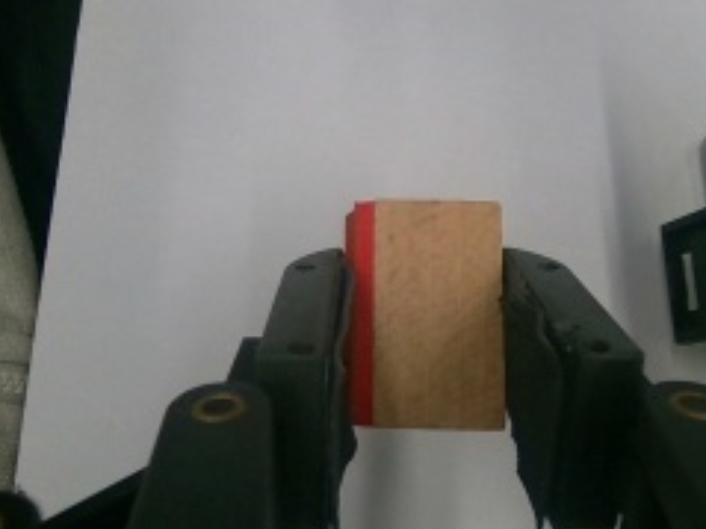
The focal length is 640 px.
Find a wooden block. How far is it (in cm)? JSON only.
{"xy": [438, 314], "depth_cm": 8.3}
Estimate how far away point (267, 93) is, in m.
0.157
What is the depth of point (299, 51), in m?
0.160
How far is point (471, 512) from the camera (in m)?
0.134
